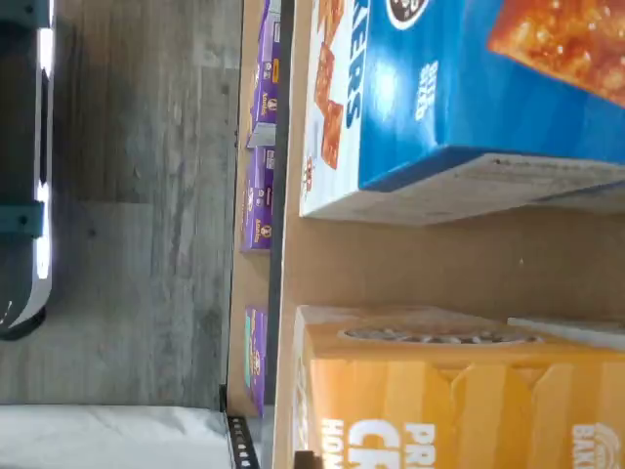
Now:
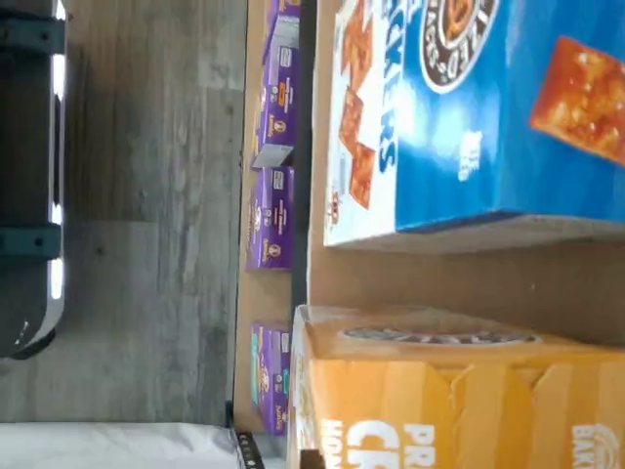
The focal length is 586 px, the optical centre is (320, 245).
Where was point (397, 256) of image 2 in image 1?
[378, 228]
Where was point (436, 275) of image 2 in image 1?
[418, 248]
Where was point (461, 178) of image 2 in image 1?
[417, 118]
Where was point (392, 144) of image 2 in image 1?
[357, 94]
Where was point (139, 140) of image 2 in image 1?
[132, 120]
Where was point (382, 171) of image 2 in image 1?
[348, 126]
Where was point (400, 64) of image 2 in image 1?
[368, 7]
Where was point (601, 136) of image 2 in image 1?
[569, 60]
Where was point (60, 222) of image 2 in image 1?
[47, 200]
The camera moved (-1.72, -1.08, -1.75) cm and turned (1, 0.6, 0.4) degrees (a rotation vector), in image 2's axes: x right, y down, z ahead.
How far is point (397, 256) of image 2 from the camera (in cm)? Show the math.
Match in image 1: (378, 228)
Lens distortion: small
With the camera's turn undone = (378, 228) rotated by (-1, -0.6, -0.4) degrees = (372, 238)
Shift in x = 372 - 397 = -25 px
Pixels from centre = 372 - 320 = 52 px
Depth = (focal length · move right - pixels from centre · move ahead) / shift = (586 · (-1.72) - 52 · (-1.75)) / (-25) = (-1007.92 - (-91)) / (-25) = -916.92 / (-25) = 36.7 cm
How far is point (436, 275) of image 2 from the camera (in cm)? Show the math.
Match in image 1: (418, 248)
Lens distortion: small
With the camera's turn undone = (418, 248) rotated by (-1, -0.6, -0.4) degrees = (412, 258)
Shift in x = 412 - 436 = -24 px
Pixels from centre = 412 - 320 = 92 px
Depth = (focal length · move right - pixels from centre · move ahead) / shift = (586 · (-1.72) - 92 · (-1.75)) / (-24) = (-1007.92 - (-161)) / (-24) = -846.92 / (-24) = 35.3 cm
